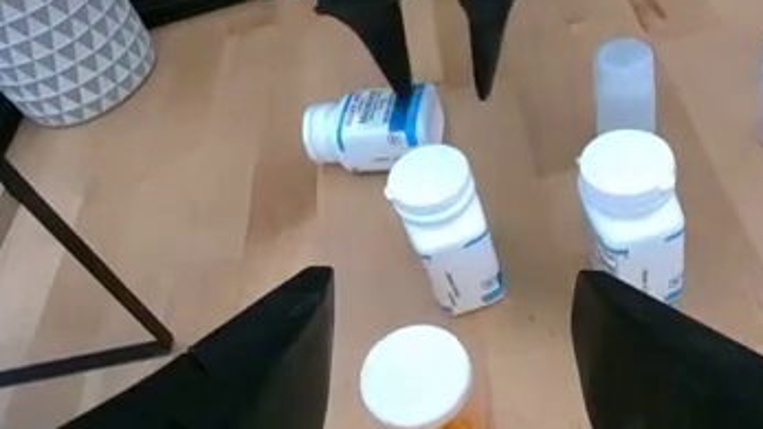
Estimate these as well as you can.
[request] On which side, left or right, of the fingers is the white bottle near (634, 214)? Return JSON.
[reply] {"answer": "right"}
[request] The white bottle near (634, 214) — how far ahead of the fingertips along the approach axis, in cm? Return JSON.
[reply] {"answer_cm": 18.5}
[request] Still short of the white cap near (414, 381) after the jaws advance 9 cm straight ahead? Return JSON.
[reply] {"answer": true}
